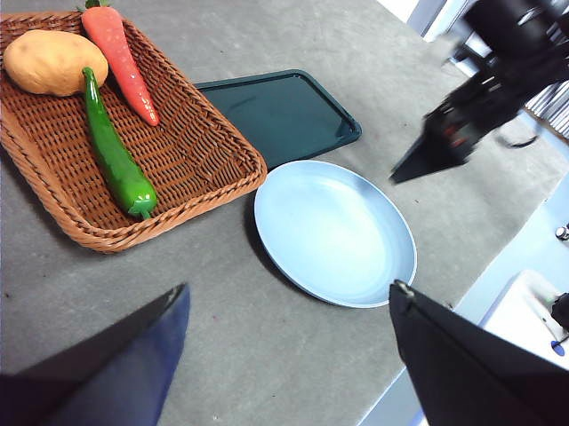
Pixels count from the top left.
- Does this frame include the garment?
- No
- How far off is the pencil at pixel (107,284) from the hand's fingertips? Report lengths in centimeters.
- No pencil visible
